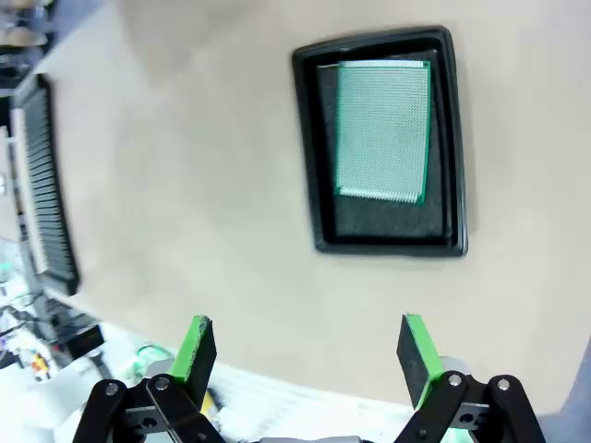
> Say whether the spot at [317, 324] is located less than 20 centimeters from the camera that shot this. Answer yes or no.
no
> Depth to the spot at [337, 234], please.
31.1 centimeters
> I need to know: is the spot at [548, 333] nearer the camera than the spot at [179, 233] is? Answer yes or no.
yes
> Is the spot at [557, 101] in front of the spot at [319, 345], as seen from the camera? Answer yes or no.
yes
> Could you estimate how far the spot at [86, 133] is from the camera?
48.2 centimeters
